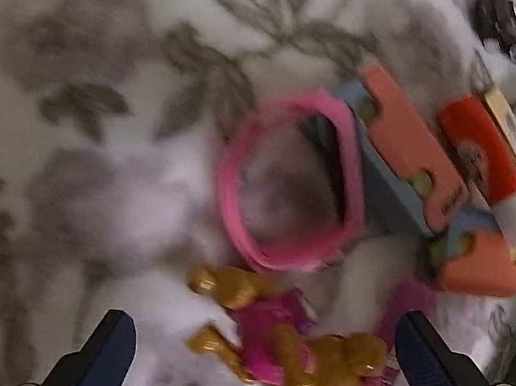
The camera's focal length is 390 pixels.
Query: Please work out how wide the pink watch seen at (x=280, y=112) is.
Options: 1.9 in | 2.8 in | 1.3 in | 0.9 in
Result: 1.9 in
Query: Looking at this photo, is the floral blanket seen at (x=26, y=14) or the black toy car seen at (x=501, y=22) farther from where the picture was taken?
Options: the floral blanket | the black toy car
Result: the black toy car
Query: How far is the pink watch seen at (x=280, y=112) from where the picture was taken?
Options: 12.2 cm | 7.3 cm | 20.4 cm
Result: 12.2 cm
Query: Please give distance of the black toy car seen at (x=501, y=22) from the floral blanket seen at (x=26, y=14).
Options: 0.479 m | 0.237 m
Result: 0.237 m
